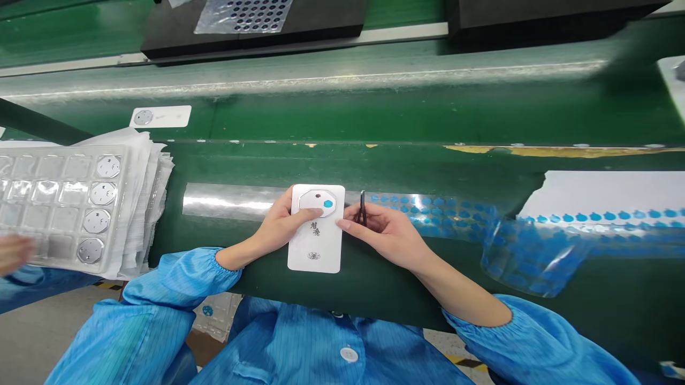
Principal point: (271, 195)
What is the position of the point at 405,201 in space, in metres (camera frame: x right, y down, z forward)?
(0.227, 0.014, 0.288)

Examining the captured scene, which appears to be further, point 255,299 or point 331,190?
point 255,299

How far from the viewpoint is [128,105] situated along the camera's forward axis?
1.407 ft

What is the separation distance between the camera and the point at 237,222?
0.339m

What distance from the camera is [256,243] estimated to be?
23.7 cm

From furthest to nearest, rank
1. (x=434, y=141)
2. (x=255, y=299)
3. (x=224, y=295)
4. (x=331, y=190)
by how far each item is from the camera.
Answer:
(x=224, y=295)
(x=255, y=299)
(x=434, y=141)
(x=331, y=190)

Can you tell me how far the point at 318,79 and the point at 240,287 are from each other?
0.571 meters

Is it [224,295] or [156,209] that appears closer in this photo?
[156,209]

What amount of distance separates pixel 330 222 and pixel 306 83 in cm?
38.6

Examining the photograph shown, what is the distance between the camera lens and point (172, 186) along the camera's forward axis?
375 millimetres

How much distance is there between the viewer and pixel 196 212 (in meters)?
0.354

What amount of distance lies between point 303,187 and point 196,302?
31.5 centimetres

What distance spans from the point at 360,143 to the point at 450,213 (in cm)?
21.2

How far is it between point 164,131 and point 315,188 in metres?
0.401

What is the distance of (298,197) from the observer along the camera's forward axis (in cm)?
24.9

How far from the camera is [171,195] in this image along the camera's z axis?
372 millimetres

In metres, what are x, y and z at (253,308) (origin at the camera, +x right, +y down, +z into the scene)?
(-0.037, 0.309, 0.350)

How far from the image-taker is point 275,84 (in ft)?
1.227

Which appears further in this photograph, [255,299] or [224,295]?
[224,295]

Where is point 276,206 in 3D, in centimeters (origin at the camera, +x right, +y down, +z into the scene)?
(0.8, 2.1, 24.3)

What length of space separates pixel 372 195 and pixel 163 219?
1.383ft

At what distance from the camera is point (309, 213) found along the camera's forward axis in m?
0.220

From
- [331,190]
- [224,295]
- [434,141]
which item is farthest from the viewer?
[224,295]
